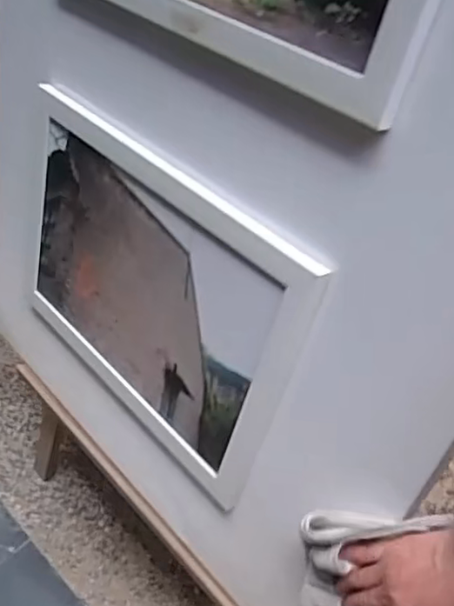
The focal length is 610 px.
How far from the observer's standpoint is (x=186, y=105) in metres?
0.638

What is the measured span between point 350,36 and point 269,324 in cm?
24.9

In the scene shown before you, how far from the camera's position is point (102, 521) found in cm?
118.8

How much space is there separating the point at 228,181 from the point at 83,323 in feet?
1.098

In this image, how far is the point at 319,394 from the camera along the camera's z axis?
597 millimetres

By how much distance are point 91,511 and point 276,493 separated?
0.684m

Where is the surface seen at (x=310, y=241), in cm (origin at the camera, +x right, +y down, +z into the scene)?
(7.2, -5.3, 54.7)

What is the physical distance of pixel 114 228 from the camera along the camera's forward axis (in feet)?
2.435

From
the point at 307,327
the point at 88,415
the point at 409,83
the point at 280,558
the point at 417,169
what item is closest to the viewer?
the point at 409,83

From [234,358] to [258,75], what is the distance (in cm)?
26.6

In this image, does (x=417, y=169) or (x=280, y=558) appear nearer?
(x=417, y=169)

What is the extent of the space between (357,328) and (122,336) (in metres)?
0.330

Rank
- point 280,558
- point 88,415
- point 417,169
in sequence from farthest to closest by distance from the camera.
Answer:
point 88,415 → point 280,558 → point 417,169

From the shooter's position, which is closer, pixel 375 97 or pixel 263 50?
pixel 375 97

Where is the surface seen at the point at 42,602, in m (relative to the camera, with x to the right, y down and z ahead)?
(-0.338, 0.548, 1.072)

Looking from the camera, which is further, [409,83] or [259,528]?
[259,528]

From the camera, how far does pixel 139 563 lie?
1123 mm

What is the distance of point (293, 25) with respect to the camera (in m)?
0.507

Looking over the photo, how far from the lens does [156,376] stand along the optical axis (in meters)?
0.737

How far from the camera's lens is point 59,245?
842 millimetres

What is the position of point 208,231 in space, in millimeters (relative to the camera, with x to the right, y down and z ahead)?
(-19, -69, 611)

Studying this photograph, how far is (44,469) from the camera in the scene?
1263mm

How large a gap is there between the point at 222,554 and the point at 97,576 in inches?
20.03
